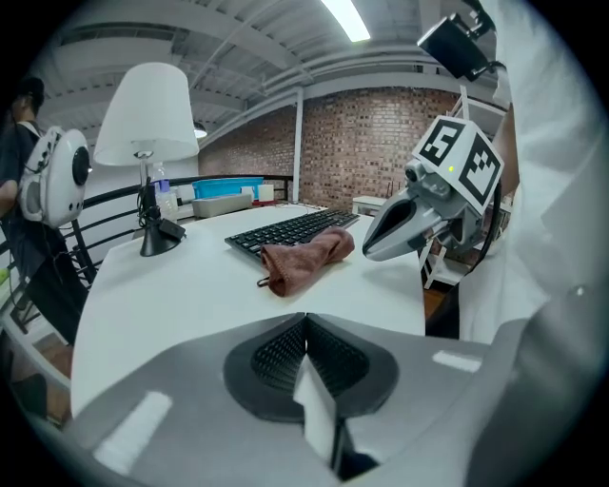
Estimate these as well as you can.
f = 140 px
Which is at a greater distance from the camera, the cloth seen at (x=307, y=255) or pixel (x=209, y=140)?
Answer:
Pixel (x=209, y=140) lies farther out.
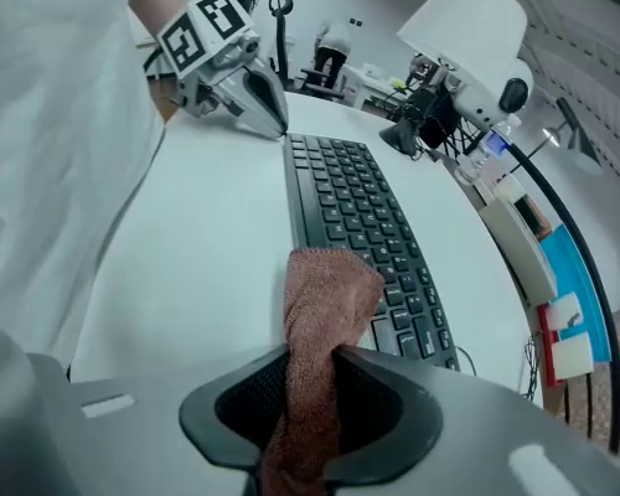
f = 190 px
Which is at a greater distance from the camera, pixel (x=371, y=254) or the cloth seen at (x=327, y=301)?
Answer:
Pixel (x=371, y=254) lies farther out.
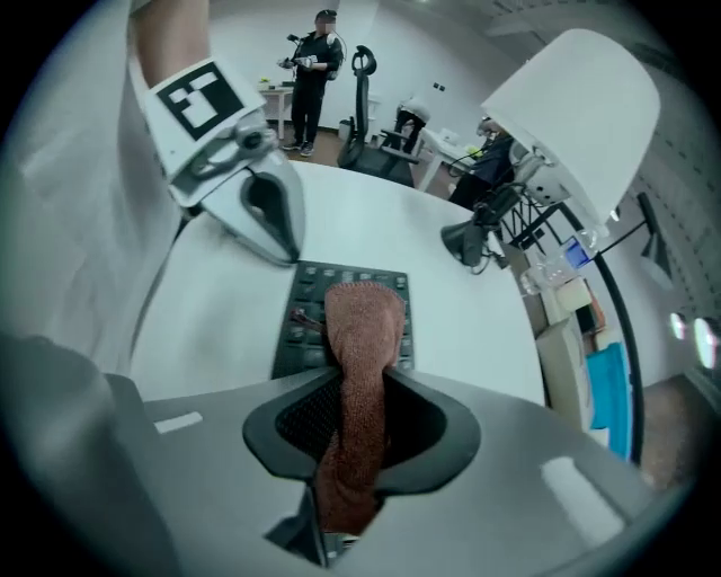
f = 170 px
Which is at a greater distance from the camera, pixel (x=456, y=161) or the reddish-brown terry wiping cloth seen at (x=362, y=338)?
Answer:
Pixel (x=456, y=161) lies farther out.
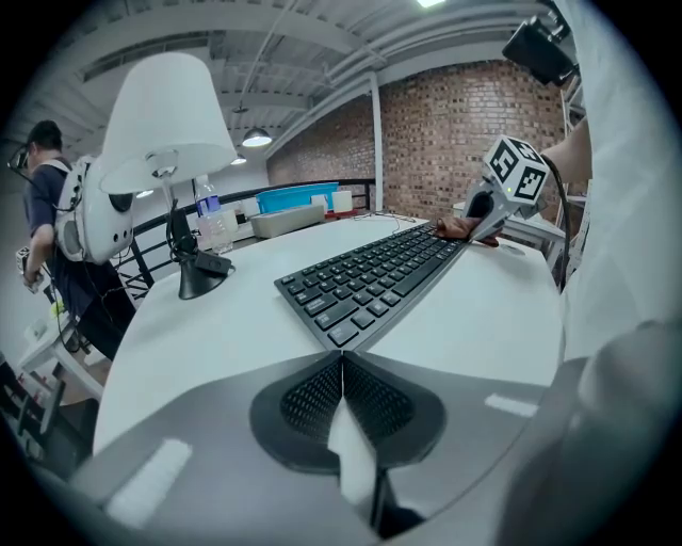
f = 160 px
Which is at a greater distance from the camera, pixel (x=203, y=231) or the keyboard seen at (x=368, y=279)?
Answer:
Pixel (x=203, y=231) lies farther out.
